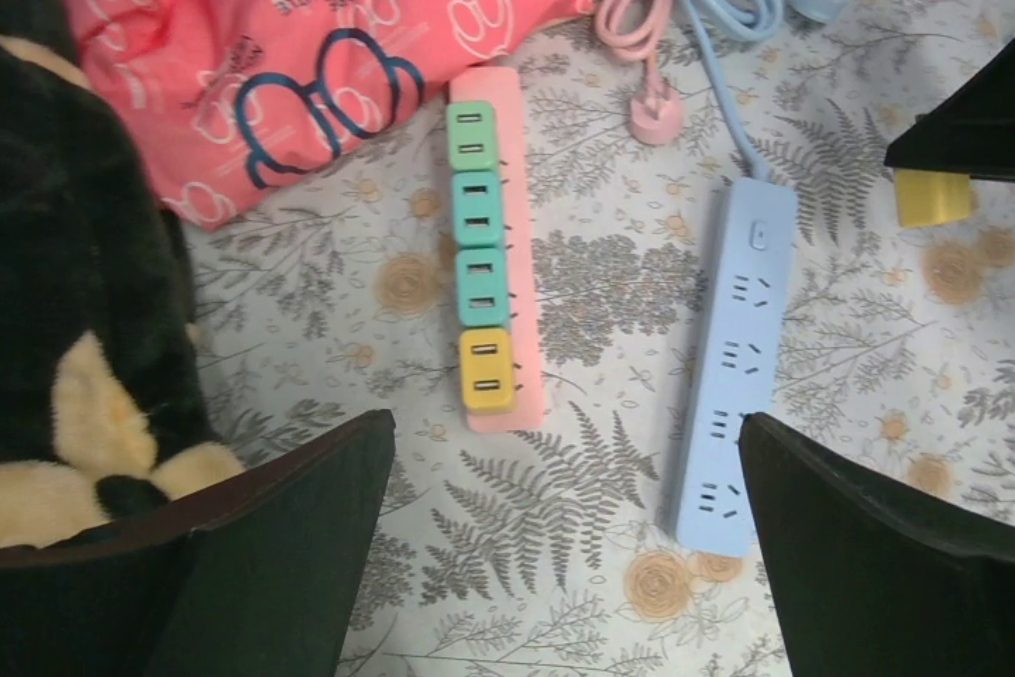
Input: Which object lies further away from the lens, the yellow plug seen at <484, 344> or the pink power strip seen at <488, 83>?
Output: The pink power strip.
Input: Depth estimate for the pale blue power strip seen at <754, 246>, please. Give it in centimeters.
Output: 37.2 centimeters.
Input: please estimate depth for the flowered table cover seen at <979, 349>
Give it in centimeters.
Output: 40.5 centimeters.
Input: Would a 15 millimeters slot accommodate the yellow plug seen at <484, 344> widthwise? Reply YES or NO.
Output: NO.
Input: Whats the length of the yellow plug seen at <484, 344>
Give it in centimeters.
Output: 4.2 centimeters.
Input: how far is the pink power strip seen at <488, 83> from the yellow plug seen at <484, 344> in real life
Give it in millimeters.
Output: 181 millimeters.
